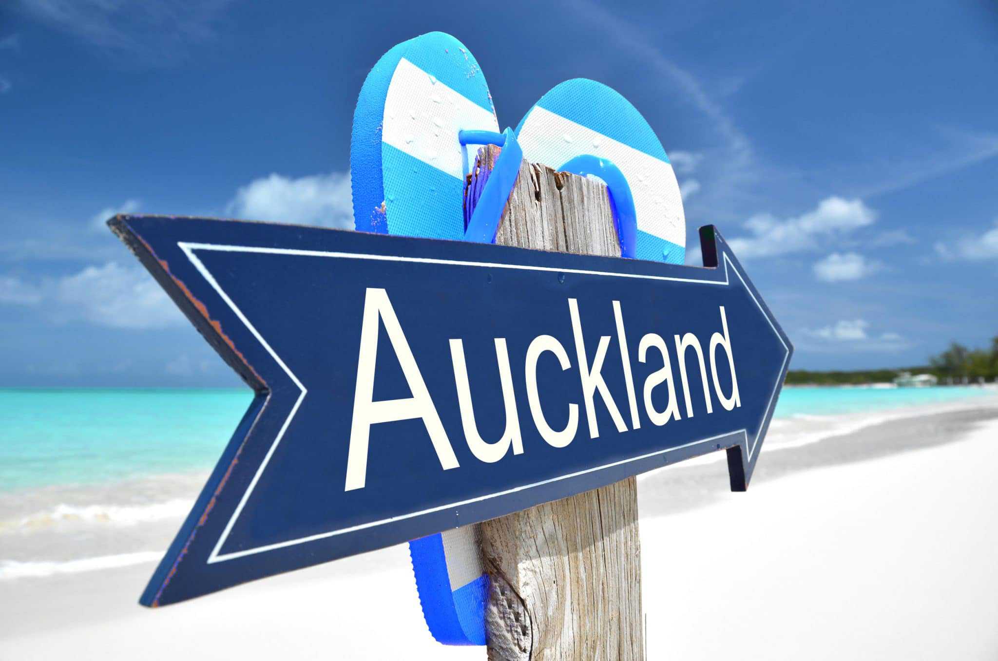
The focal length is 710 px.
Could you tell me how long the blue and white flip flop at x=430, y=192 is in the real world?

about 28.6 cm

